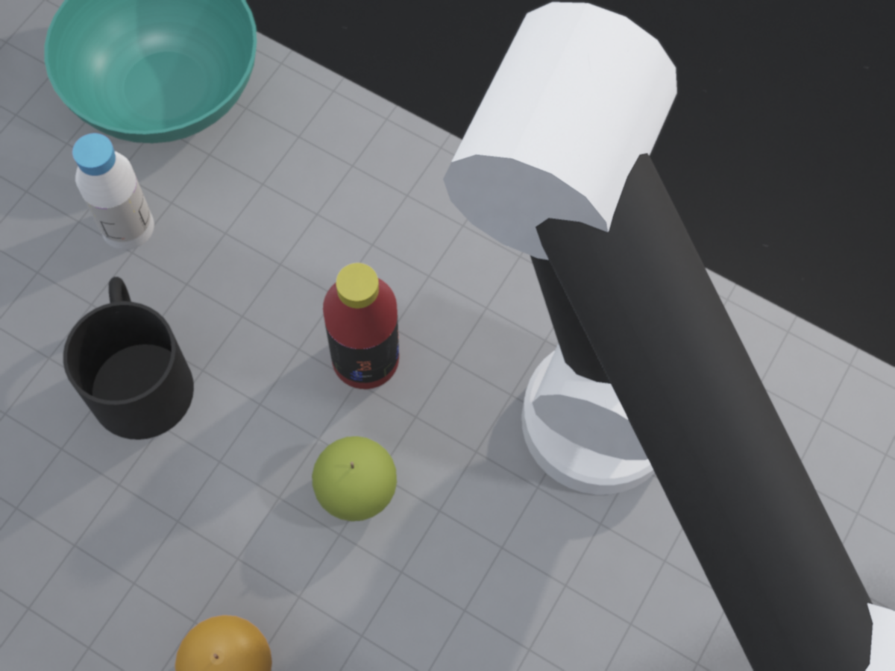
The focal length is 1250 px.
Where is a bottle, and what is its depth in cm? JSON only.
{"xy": [112, 193], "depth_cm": 98.2}
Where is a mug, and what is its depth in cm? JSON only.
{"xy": [128, 367], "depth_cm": 101.9}
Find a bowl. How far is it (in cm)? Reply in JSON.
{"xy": [151, 63], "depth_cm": 113.3}
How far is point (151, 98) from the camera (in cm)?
111.9
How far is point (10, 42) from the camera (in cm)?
114.4
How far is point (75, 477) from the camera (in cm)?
98.6
